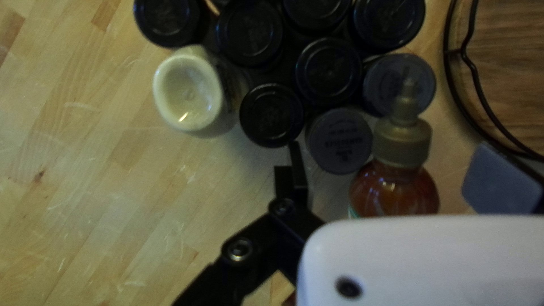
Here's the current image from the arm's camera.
> Relative to the cream bottle at (x=189, y=93), is steering to the left a move away from or toward it?
Toward
> In a swap of the cream bottle at (x=189, y=93) and the jars, is the jars's trip across the image toward the right or left?
Left
> To slide the red sauce bottle at (x=393, y=190) toward the centre of the photo, which side of it should I push, left or right?
Right
> If you read the photo like a line of English text, does the red sauce bottle at (x=393, y=190) come before or after the middle?
After
